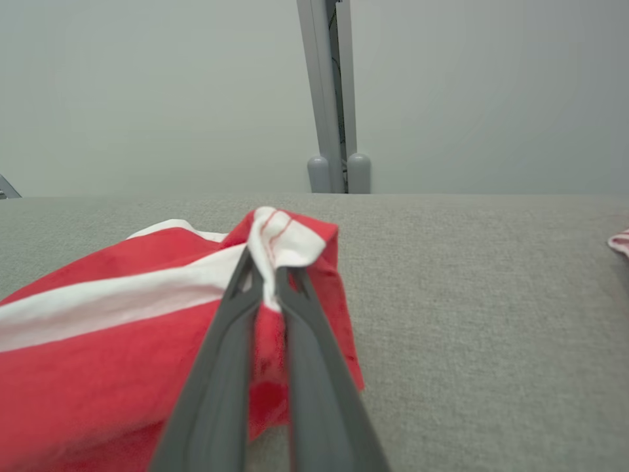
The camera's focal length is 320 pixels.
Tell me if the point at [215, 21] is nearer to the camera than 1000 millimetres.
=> Yes.
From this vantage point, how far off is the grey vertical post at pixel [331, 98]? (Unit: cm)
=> 50.3 centimetres.
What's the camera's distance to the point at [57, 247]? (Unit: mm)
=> 290 millimetres.
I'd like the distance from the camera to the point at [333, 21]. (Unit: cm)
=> 44.1 centimetres.
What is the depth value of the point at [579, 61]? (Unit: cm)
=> 41.6 centimetres.
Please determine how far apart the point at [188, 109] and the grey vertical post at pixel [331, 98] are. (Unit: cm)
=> 26.0 centimetres.
